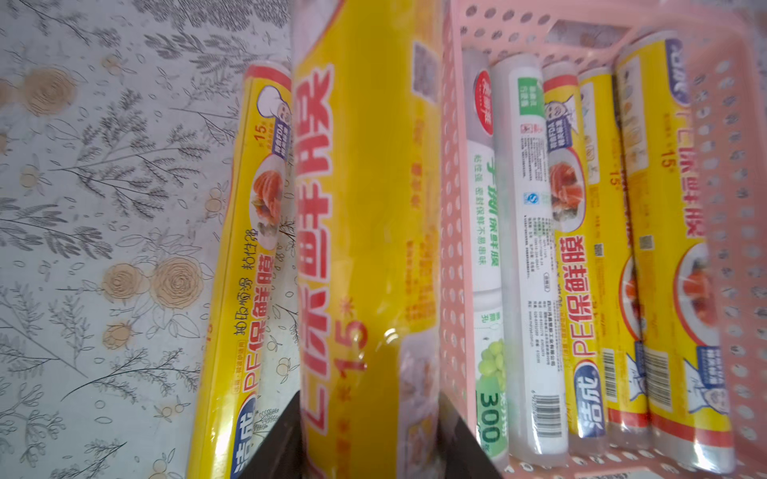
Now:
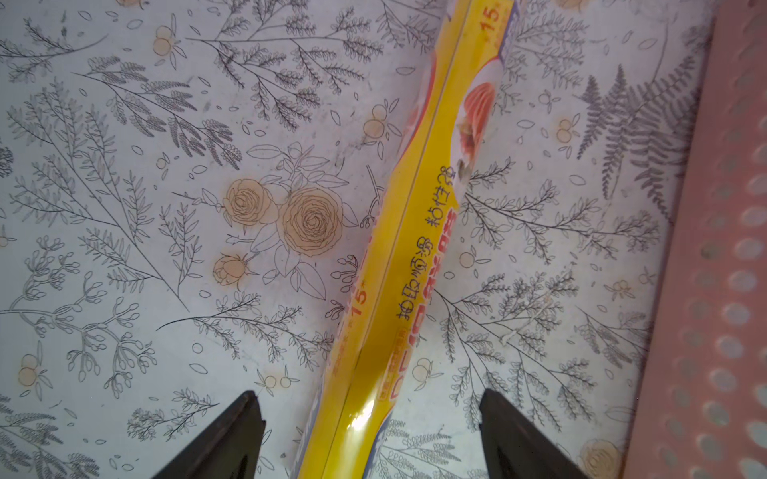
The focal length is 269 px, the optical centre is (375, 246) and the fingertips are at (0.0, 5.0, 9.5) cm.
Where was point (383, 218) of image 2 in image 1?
[216, 272]
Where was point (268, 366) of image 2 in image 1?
[162, 400]
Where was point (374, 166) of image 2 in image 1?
[218, 231]
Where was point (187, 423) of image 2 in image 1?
[101, 467]
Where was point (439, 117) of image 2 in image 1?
[239, 200]
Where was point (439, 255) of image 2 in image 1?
[260, 286]
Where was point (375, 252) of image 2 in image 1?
[215, 296]
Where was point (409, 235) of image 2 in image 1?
[232, 279]
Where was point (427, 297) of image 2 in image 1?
[257, 316]
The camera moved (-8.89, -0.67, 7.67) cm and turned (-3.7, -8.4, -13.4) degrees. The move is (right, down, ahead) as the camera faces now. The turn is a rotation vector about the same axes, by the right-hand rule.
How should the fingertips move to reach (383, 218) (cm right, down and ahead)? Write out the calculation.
Same point in image 1: (216, 272)
Lens distortion: small
With the camera's turn undone = (216, 272) rotated by (3.7, 8.4, 13.4) degrees = (265, 223)
Parallax in x = 265 − 383 = -118 px
Pixels from centre = 265 − 375 = -110 px
Depth = (focal length × move right − pixels from centre × move ahead) ÷ parallax = (269 × (-8.89) − (-110) × 7.67) ÷ (-118) = (-2391.41 − (-843.7)) ÷ (-118) = -1547.71 ÷ (-118) = 13.1 cm
Right of the camera = (x − centre x) × depth ÷ focal length = (383 − 375) × 13.1 ÷ 269 = 0.4 cm
Down from the camera = (y − centre y) × depth ÷ focal length = (218 − 246) × 13.1 ÷ 269 = -1.4 cm
From the fingertips = (right, down, depth) − fingertips = (0.4, -1.4, 13.1) − (0.0, 5.0, 9.5) = (0.4, -6.4, 3.6) cm
Between the fingers? no
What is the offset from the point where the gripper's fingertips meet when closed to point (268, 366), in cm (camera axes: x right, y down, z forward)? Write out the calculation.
Same point in image 1: (162, 400)
Lens distortion: small
With the camera's turn undone = (162, 400) rotated by (3.7, 8.4, 13.4) degrees = (201, 322)
Parallax in x = 201 − 268 = -67 px
Pixels from centre = 201 − 375 = -174 px
Depth = (focal length × move right − pixels from centre × move ahead) ÷ parallax = (269 × (-8.89) − (-174) × 7.67) ÷ (-67) = (-2391.41 − (-1334.58)) ÷ (-67) = -1056.83 ÷ (-67) = 15.8 cm
Right of the camera ≈ -6.3 cm
Down from the camera ≈ 6.6 cm
From the fingertips = (right, down, depth) − fingertips = (-6.3, 6.6, 15.8) − (0.0, 5.0, 9.5) = (-6.3, 1.6, 6.3) cm
Between the fingers? no
